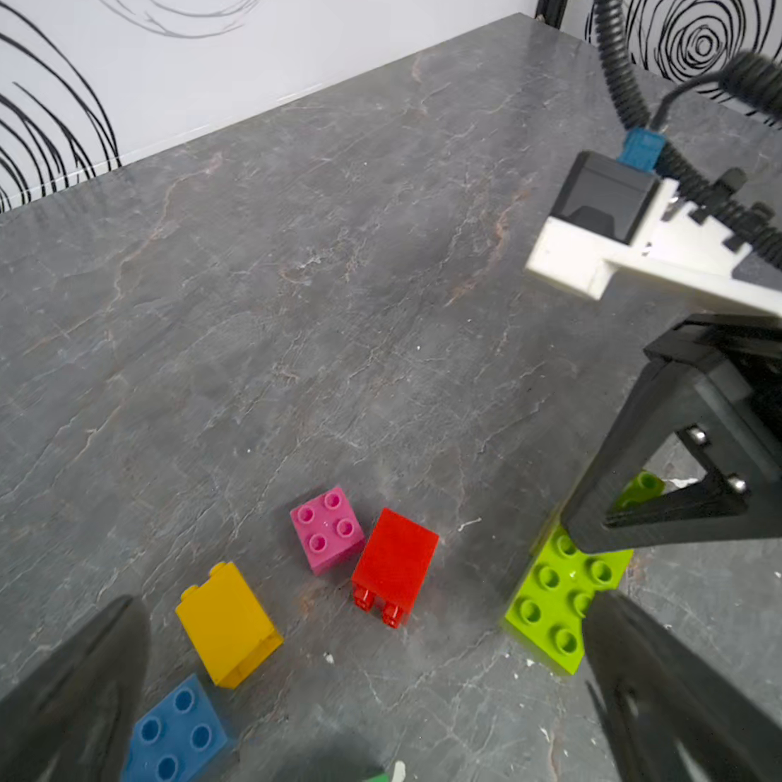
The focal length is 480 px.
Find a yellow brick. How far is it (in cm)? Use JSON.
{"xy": [228, 624], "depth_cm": 22.2}
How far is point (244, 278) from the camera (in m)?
0.391
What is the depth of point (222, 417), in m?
0.320
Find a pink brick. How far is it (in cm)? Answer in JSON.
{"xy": [326, 528], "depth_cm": 25.9}
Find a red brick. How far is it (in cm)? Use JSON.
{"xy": [396, 565], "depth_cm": 23.6}
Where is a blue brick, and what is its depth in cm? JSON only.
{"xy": [177, 735], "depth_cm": 20.8}
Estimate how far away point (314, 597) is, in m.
0.257
